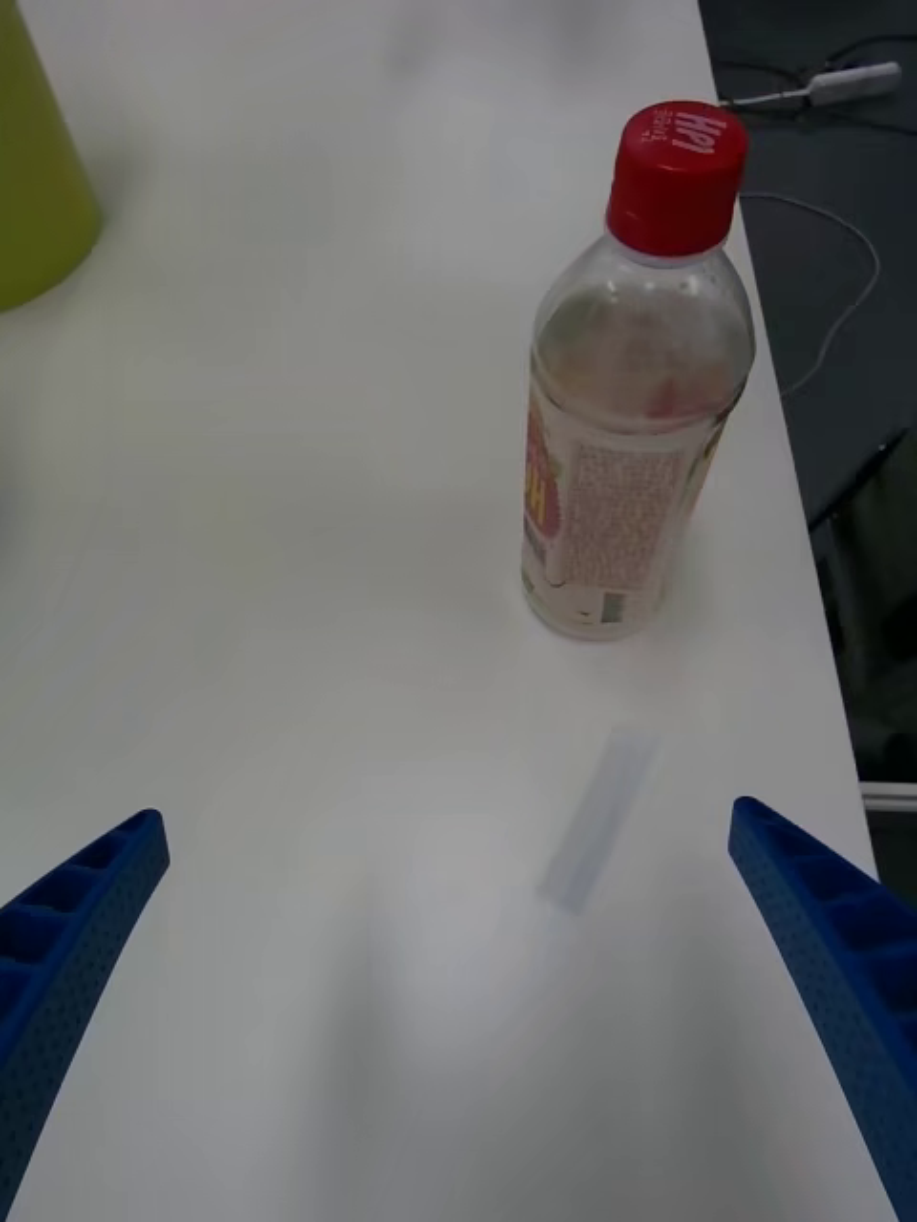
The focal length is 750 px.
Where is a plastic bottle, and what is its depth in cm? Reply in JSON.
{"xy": [633, 411], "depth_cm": 21.8}
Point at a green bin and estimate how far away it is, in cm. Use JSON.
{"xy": [35, 174], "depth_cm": 43.7}
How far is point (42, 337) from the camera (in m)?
0.460
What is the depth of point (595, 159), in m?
0.508
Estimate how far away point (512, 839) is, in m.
0.306
